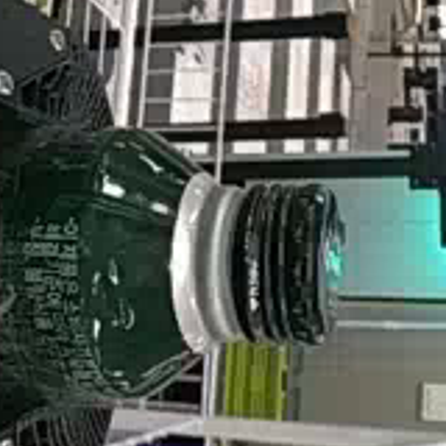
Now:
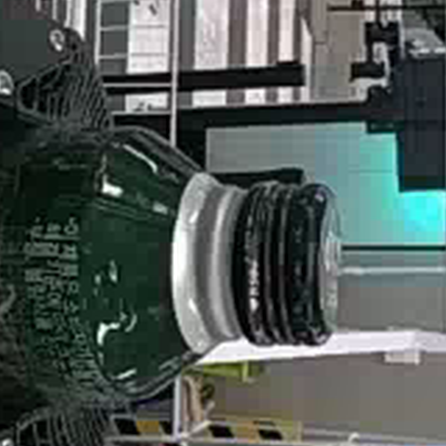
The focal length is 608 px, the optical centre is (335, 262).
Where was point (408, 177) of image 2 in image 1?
out of view
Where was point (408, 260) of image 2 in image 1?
out of view
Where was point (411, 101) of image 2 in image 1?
out of view
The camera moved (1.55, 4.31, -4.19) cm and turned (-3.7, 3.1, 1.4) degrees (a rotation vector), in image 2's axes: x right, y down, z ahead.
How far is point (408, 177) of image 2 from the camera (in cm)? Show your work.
Same point in image 1: out of view, so can't triangulate
Estimated depth ≈ 156.2 cm
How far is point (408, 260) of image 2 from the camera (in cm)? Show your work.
Same point in image 1: out of view, so can't triangulate
Estimated depth ≈ 218.2 cm
